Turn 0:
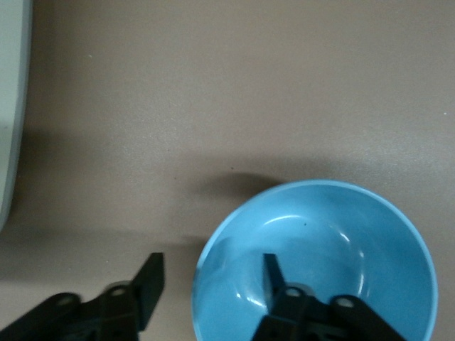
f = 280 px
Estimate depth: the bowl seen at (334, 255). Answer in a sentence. The bowl seen at (334, 255) is at a depth of 19.5 cm.
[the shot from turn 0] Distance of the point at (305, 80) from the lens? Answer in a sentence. The distance from the camera to the point at (305, 80) is 19.5 cm.
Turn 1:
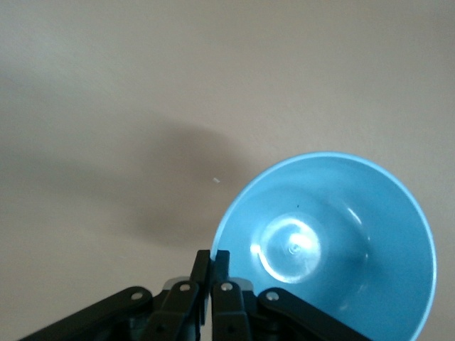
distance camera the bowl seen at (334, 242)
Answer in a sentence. The bowl seen at (334, 242) is at a depth of 20.4 cm.
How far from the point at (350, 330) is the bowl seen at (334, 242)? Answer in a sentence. Taking depth into account, the bowl seen at (334, 242) and the point at (350, 330) are 11.8 cm apart.
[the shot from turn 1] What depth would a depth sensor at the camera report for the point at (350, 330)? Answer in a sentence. From the lens, the point at (350, 330) is about 9.1 cm away.
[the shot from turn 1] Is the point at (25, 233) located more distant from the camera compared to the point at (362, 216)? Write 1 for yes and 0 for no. 1
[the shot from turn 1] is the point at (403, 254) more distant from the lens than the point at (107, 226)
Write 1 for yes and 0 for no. 0
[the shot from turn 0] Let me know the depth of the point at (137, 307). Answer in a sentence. From where the picture was taken, the point at (137, 307) is about 11.2 cm away.
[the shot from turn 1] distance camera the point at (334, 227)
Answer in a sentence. The distance between the lens and the point at (334, 227) is 20.2 cm.
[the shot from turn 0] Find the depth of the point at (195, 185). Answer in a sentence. The estimated depth of the point at (195, 185) from the camera is 19.8 cm.
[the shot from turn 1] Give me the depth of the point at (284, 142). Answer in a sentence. The camera's distance to the point at (284, 142) comes out to 31.2 cm.
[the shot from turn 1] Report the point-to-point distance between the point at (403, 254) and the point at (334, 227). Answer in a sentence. In the real scene, the point at (403, 254) and the point at (334, 227) are separated by 4.5 cm, point to point.
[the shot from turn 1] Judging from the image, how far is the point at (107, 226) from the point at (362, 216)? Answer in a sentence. The distance from the point at (107, 226) to the point at (362, 216) is 25.1 cm.
